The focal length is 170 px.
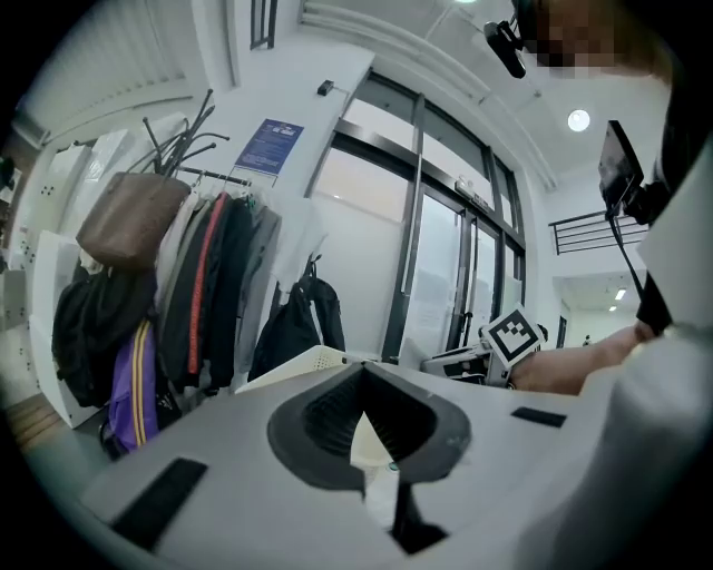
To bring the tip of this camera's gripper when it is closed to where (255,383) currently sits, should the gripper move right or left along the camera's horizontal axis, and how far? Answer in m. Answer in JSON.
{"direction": "left", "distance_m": 0.184}

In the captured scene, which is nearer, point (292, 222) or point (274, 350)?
point (274, 350)

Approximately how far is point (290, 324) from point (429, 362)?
46.7 cm

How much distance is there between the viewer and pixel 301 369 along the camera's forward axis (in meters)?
0.41

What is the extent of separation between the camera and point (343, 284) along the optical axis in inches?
50.97

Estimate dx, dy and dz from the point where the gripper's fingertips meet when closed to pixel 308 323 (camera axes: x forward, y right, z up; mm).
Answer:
(459, -189, -93)

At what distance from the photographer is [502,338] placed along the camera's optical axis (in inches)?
6.92

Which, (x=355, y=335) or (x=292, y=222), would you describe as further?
(x=355, y=335)

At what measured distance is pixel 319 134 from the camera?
0.92 m

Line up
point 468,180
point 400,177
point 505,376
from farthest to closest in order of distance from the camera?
point 468,180
point 400,177
point 505,376

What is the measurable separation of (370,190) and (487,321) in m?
2.10

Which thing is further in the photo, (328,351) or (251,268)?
(251,268)

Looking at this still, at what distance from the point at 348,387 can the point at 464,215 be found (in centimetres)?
224.8

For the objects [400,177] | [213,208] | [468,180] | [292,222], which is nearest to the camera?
[213,208]

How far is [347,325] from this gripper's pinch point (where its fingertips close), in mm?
1221

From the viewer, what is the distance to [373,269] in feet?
4.53

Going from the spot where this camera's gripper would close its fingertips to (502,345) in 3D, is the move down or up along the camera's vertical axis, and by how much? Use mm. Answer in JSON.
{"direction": "down", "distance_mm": 30}

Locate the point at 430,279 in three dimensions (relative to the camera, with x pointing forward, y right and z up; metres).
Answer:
(1.545, 0.683, 0.018)

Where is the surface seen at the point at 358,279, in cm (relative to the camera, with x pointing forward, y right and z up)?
(133.3, -1.1, 1.5)

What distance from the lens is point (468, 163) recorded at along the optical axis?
2.02 m

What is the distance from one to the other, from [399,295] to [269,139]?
148.4 centimetres

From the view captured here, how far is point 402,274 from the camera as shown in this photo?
1.38 m

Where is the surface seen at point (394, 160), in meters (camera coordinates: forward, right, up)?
(1.460, 0.356, 1.220)

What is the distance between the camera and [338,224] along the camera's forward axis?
4.298ft

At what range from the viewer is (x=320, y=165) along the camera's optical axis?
1.20m

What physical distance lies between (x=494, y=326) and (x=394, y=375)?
0.623 feet

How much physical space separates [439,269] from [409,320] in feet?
1.98
